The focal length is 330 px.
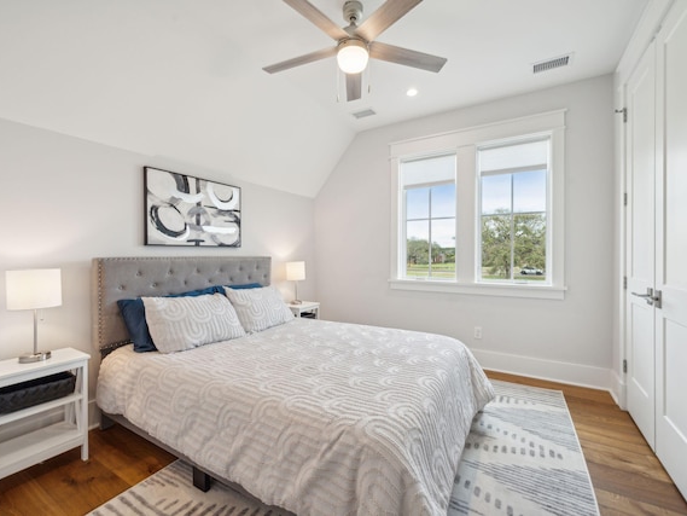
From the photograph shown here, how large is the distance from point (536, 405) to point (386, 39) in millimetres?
3160

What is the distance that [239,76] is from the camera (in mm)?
2758

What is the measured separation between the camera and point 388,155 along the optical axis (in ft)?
13.4

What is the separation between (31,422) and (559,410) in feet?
12.4

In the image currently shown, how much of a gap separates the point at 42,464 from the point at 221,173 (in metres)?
2.61

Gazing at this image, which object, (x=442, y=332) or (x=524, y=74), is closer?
(x=524, y=74)

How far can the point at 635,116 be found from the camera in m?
2.37

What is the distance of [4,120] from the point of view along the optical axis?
2039mm

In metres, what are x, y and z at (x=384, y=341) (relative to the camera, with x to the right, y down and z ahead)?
(0.31, 0.62, 2.43)

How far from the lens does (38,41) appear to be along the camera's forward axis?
190 centimetres

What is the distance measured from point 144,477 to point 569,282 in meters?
3.69

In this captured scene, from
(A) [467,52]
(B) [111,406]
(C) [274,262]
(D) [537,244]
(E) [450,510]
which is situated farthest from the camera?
(C) [274,262]

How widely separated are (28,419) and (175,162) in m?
2.14

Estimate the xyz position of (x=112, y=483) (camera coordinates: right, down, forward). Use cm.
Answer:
(-129, 126, 184)

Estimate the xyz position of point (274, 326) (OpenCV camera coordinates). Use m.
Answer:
(-0.63, 0.63, 2.98)

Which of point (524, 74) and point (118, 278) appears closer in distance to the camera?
point (118, 278)

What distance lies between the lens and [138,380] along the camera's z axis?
204 cm

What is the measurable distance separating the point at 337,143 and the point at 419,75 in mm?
1500

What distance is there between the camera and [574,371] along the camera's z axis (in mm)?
3096

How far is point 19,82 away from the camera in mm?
1976

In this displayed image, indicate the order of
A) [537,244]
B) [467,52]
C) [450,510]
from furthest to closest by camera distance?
[537,244] > [467,52] > [450,510]

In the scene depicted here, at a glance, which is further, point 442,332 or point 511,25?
point 442,332

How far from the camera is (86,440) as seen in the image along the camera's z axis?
6.71 feet
